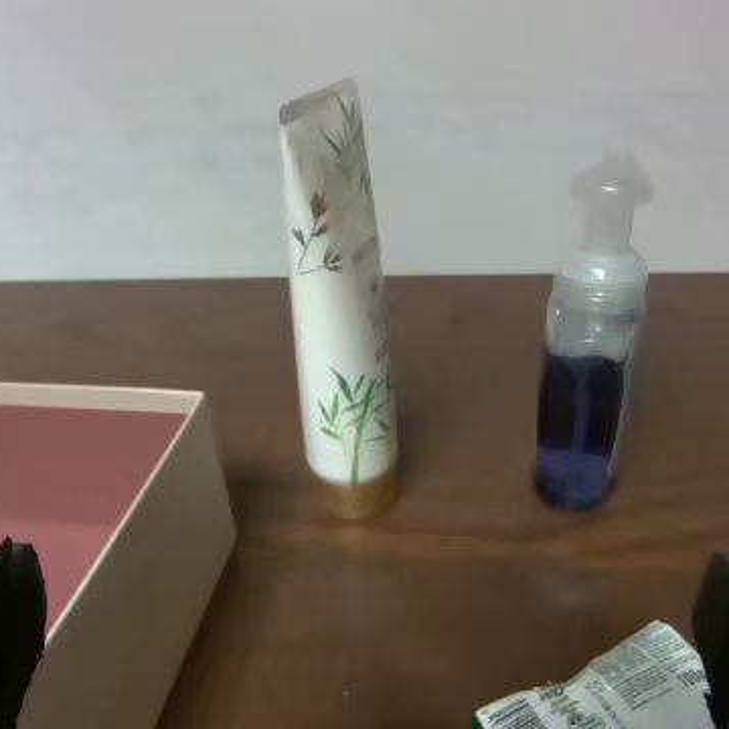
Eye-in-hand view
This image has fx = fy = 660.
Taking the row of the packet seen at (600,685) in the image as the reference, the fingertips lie above it.
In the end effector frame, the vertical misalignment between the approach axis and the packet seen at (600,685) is 12.3 cm down.
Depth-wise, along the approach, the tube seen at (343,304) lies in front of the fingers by 19.3 cm.
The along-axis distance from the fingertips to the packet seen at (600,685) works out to 8.6 cm.
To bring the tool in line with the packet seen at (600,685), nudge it right.
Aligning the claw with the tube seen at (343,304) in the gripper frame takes 1.2 cm to the left and 2.3 cm down.
